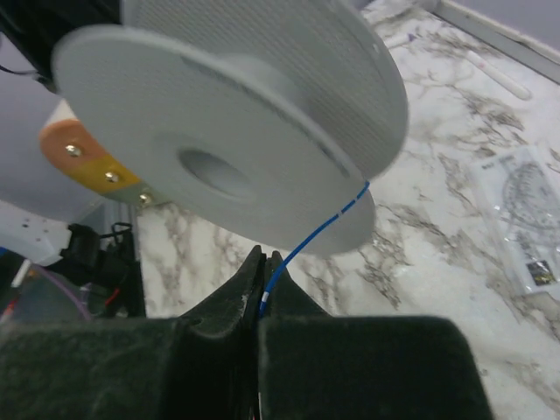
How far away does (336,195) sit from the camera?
0.166m

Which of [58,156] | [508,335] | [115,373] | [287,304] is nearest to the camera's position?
[115,373]

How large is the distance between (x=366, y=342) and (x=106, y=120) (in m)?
0.204

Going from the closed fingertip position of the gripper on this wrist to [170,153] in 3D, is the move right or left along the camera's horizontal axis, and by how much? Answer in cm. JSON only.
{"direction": "left", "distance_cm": 6.0}

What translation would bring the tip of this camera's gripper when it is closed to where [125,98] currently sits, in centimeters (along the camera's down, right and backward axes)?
(-7.4, -7.0, -1.4)

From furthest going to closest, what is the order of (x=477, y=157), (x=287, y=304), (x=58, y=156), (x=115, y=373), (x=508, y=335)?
(x=58, y=156) → (x=477, y=157) → (x=508, y=335) → (x=287, y=304) → (x=115, y=373)

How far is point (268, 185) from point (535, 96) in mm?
447

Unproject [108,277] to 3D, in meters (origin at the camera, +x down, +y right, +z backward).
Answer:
(0.121, -0.322, -0.632)

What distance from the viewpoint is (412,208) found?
1.491ft

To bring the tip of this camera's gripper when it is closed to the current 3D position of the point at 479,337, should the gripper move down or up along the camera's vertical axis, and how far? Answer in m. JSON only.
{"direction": "down", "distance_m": 0.111}

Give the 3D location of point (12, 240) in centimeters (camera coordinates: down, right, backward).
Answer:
(4.0, -39.5, -49.5)

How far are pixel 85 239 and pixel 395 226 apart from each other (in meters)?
0.509

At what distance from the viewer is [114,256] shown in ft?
2.117

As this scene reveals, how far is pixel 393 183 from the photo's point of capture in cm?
48.6

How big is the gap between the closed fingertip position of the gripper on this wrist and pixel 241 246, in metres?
0.427

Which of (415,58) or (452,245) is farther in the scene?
(415,58)

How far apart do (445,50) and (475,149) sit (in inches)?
8.08

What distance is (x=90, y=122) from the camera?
0.664 ft

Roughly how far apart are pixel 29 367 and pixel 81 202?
97.9cm

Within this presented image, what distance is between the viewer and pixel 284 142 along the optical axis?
0.467ft

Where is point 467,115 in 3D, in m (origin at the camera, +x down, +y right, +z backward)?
(-0.136, 0.260, -0.478)

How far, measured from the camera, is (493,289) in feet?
1.209

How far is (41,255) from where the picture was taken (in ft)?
1.742

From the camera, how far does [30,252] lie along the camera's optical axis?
0.519 metres

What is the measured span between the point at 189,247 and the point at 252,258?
0.528 metres

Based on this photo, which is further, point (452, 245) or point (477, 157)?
point (477, 157)

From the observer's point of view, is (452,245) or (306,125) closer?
(306,125)
